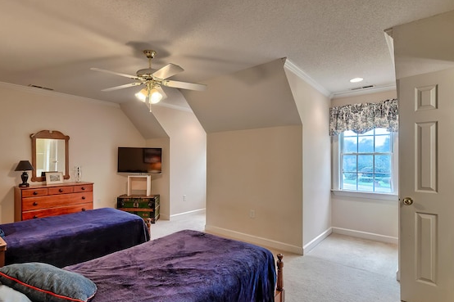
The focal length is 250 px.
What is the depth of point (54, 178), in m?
4.320
